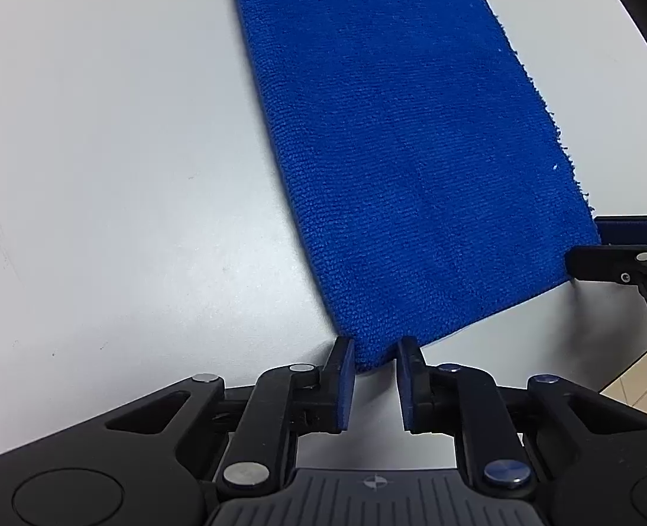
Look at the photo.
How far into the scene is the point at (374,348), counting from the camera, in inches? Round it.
about 7 inches

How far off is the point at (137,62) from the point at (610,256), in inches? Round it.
about 9 inches

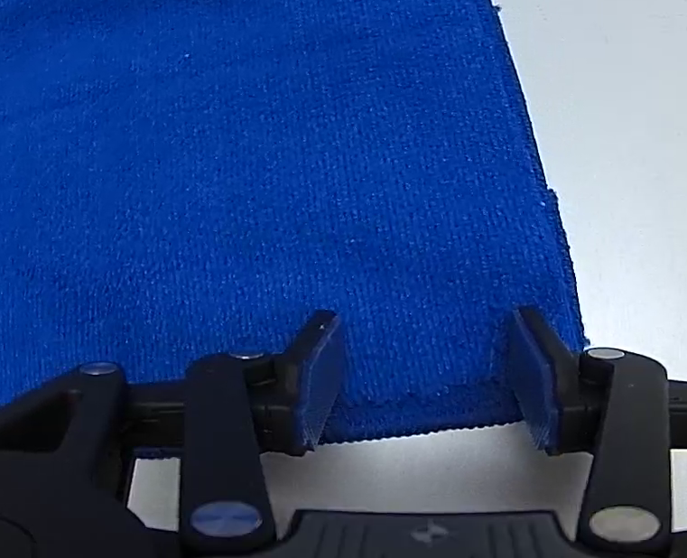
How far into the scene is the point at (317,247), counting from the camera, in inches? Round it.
about 7 inches

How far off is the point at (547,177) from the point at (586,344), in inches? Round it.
about 2 inches

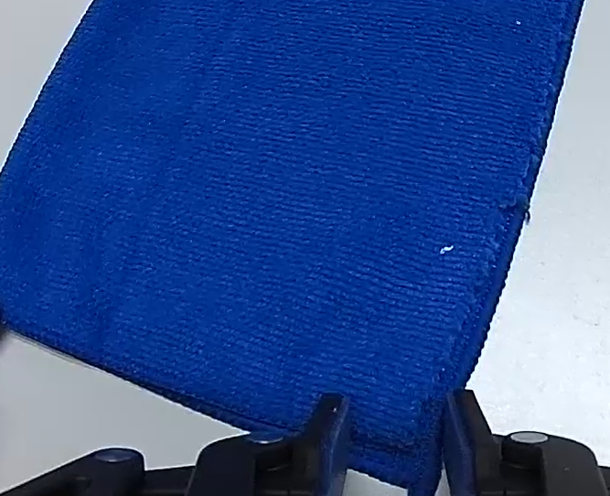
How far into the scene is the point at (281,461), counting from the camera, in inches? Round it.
about 4 inches

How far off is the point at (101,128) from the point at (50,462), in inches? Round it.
about 4 inches

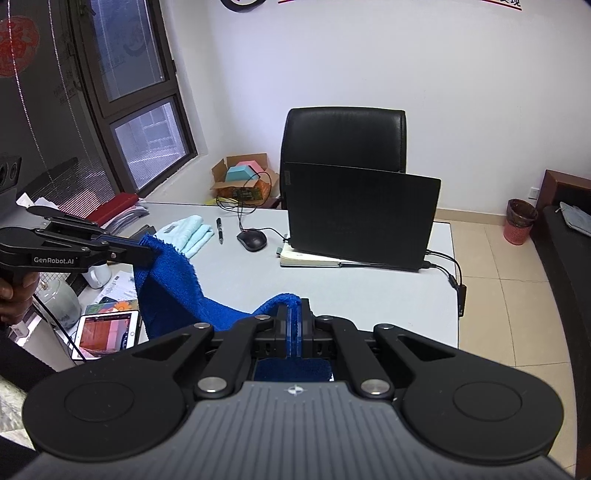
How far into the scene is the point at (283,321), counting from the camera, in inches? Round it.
about 4 inches

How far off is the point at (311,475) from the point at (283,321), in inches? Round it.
about 3 inches

